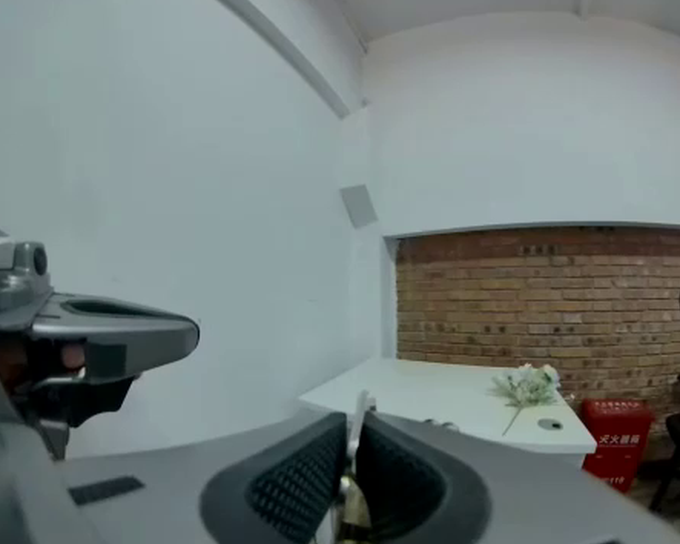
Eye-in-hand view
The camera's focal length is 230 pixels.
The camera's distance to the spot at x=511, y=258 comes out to 1.062 metres.
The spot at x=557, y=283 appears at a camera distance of 0.926 metres.
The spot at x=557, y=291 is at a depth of 0.922 metres.
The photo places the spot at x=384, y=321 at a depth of 1.204 metres.
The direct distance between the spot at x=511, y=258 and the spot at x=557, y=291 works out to 0.299 metres.
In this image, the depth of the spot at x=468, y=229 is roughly 1.098 metres.
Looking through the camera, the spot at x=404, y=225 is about 1.218 metres away.
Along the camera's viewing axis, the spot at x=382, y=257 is 1.262 metres out.
